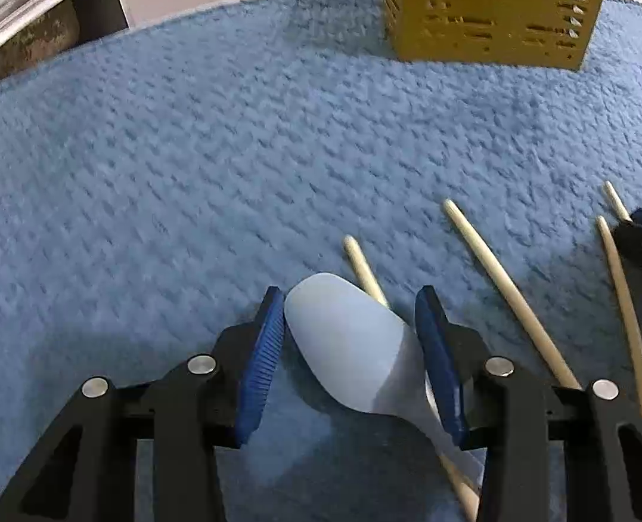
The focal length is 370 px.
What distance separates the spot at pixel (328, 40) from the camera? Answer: ~23.1 cm
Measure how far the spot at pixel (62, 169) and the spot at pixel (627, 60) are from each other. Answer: ~47.6 cm
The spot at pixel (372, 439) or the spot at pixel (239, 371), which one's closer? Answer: the spot at pixel (239, 371)
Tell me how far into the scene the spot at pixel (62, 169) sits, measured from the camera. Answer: ~19.0 cm
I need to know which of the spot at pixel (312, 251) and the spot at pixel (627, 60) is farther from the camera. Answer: the spot at pixel (627, 60)
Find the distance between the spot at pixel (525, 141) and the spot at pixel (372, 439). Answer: ~16.8 cm
